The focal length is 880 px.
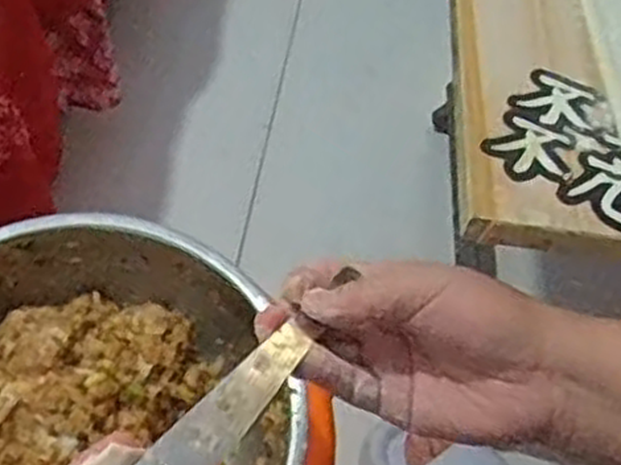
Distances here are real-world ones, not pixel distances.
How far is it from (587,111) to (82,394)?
30.0 cm

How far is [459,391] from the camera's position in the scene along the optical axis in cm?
37.8

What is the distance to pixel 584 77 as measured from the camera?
41.5 cm

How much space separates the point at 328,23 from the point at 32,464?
0.822 meters

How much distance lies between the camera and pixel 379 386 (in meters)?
0.388

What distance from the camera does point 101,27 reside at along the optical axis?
865mm

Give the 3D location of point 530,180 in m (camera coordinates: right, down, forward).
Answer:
(0.092, -0.022, 0.372)

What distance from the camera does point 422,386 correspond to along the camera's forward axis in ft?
1.265

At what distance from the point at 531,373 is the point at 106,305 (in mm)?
261

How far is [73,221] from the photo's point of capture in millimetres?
503

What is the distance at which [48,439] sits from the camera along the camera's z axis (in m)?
0.470

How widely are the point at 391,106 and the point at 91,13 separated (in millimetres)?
448

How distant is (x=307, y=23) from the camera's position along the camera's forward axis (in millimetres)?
1175

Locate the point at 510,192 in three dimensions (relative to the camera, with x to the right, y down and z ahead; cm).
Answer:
(8.2, -1.7, 36.7)

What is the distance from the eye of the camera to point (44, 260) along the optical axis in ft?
1.677

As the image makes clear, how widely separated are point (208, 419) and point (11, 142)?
1.563ft

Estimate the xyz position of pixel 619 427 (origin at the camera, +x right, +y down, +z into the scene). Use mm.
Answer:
(122, 77, 364)
